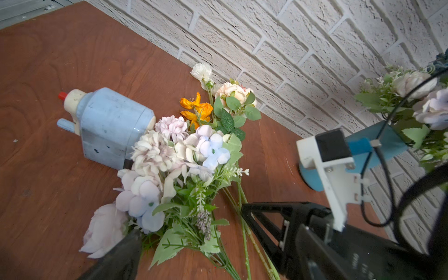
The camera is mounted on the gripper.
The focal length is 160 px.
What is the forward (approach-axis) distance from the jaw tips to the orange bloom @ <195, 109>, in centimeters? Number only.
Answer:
26.3
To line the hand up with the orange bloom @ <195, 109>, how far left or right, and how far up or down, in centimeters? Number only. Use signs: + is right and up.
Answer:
-4.8, +0.5
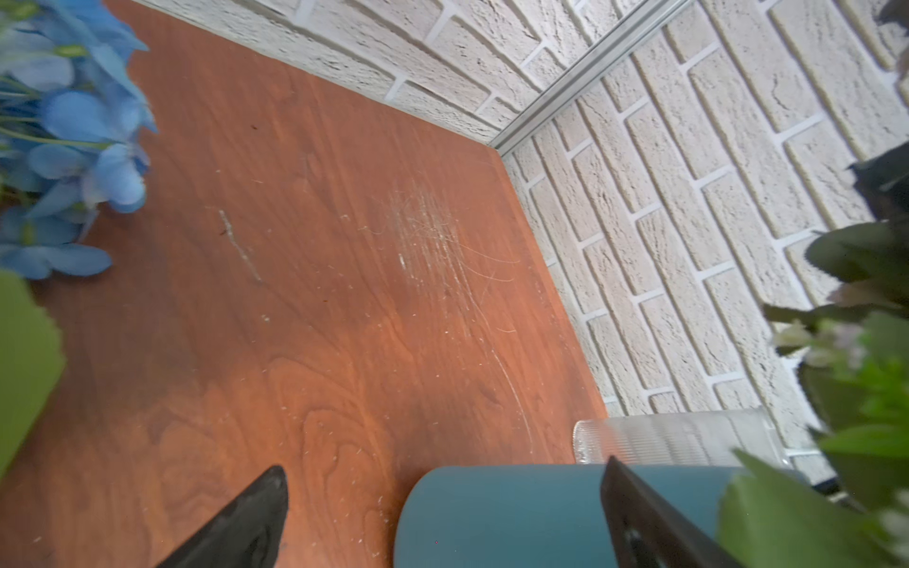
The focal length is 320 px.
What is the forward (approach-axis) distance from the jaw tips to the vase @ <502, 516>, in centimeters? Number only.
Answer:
4.3
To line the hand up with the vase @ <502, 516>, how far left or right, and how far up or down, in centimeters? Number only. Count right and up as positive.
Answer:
+3.2, -9.0
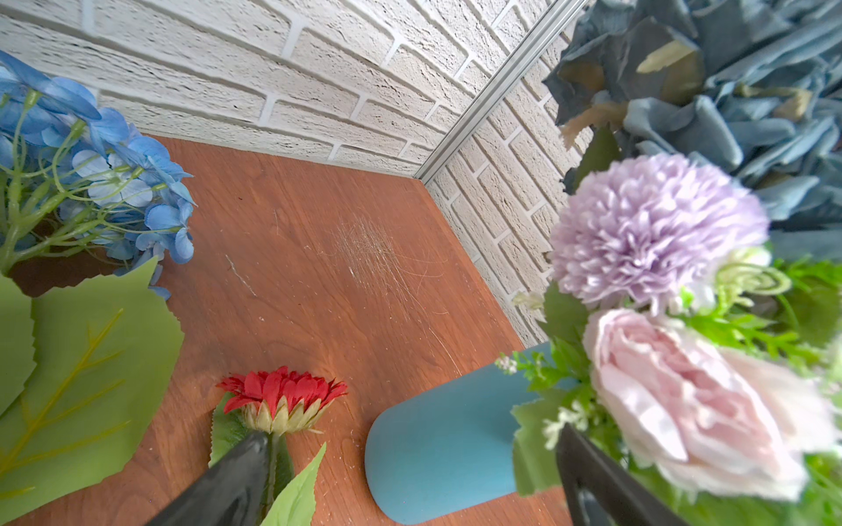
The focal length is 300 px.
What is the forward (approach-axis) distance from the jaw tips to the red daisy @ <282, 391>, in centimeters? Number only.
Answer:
9.7
